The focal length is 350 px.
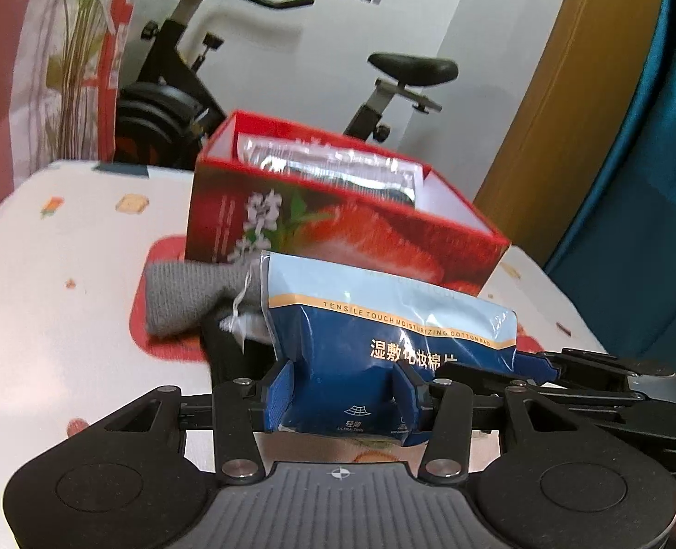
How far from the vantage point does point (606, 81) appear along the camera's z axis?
21.60 inches

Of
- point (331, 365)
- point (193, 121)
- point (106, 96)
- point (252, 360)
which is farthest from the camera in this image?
point (193, 121)

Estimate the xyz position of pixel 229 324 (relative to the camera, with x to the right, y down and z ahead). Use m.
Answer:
(-0.079, 0.036, 0.240)

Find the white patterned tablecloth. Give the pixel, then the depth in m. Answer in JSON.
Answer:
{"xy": [71, 269], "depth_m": 0.262}

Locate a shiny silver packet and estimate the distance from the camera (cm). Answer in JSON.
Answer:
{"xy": [328, 165], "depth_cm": 44.0}

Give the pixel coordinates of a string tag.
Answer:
(246, 326)

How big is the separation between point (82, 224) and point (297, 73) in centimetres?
92.6

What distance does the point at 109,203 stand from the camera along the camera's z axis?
366mm

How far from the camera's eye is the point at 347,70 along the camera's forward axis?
1023 mm

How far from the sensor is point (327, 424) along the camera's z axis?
142mm

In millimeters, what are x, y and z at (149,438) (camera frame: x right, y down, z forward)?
(-41, 35, 61)

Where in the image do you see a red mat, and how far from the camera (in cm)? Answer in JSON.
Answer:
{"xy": [162, 343], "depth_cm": 24.6}

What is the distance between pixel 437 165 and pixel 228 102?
712 mm

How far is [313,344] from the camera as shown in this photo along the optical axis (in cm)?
14.3

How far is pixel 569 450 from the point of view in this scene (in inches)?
2.09

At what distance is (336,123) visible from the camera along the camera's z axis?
44.55 inches

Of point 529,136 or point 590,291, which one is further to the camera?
point 529,136

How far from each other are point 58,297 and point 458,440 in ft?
1.059

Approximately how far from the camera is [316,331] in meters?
0.145

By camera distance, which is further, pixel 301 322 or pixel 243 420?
pixel 301 322

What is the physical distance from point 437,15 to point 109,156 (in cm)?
112.1
